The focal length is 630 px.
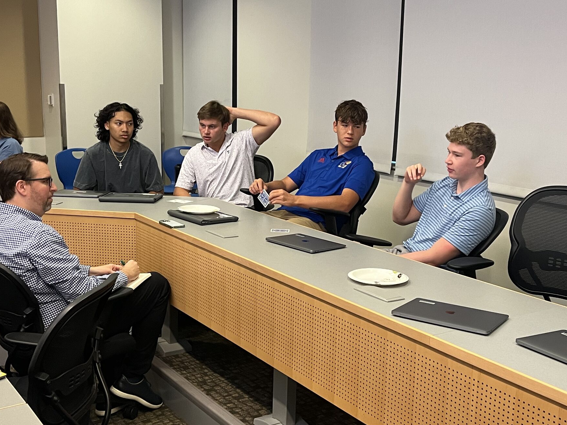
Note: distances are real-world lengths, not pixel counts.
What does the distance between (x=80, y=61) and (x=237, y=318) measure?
12.0ft

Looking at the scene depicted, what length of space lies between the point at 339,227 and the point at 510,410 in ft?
6.75

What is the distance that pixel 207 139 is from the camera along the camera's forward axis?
12.0 feet

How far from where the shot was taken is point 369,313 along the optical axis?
1764mm

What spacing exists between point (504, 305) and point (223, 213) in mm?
1557

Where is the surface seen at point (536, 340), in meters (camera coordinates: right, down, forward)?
(0.61, 0.31, 1.55)

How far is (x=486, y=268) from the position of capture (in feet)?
11.5

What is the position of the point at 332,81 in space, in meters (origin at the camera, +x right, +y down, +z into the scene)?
(0.34, -0.91, 4.42)

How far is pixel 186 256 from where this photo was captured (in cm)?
268

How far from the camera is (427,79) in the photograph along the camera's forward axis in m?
3.74

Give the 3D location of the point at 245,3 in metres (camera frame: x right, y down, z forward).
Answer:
(-0.31, -1.73, 5.23)

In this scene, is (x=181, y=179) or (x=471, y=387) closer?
(x=471, y=387)

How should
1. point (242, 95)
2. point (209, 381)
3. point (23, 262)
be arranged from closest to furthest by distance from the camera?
point (23, 262) → point (209, 381) → point (242, 95)

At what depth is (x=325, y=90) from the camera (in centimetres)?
448

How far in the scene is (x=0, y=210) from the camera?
226 centimetres

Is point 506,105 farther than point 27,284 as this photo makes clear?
Yes

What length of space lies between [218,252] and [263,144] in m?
2.85

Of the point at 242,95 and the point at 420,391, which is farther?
the point at 242,95

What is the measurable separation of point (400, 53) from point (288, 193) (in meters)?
1.19

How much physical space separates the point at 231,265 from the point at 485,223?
1.06 m

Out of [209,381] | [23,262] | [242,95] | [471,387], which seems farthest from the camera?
[242,95]

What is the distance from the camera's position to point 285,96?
4.87m

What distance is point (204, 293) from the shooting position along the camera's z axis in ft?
8.50
